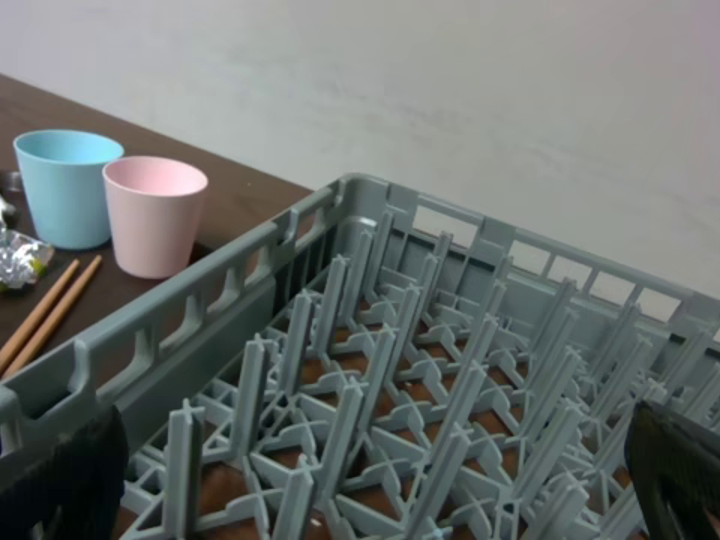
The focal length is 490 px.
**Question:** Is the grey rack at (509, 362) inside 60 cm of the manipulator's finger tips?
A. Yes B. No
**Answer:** A. Yes

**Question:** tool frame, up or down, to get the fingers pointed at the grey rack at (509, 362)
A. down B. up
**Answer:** A. down

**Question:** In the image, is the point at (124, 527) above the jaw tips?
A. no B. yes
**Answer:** A. no

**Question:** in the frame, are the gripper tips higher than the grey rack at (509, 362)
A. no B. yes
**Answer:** A. no

